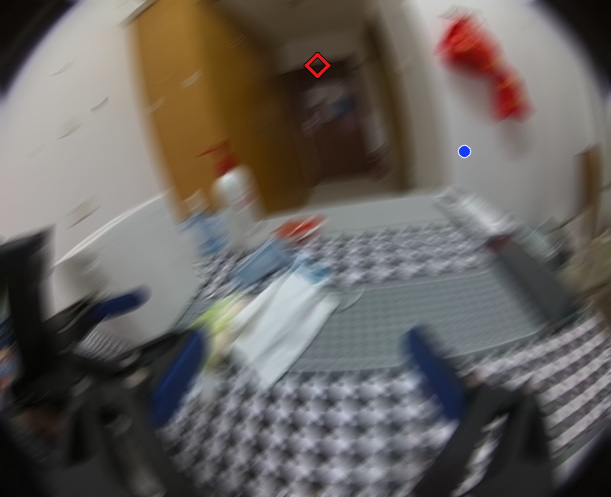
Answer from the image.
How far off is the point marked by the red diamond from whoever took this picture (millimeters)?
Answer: 2685
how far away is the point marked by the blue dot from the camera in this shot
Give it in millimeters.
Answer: 937
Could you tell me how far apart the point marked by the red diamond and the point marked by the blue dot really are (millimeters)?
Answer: 3054
